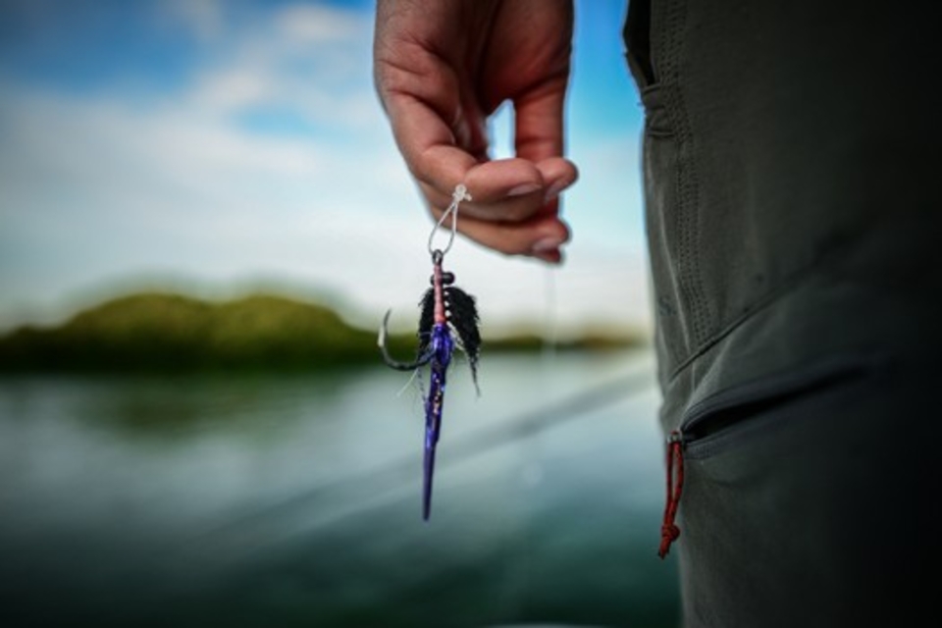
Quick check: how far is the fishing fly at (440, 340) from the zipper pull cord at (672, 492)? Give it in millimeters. It's about 104 mm.
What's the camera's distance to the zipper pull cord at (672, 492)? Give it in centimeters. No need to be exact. The depth is 30 cm.
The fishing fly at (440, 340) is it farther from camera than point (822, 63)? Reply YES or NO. YES
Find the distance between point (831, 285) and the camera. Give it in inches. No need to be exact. Close to 9 in.
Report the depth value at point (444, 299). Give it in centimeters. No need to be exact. About 31 cm.
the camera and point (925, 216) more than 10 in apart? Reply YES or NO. NO
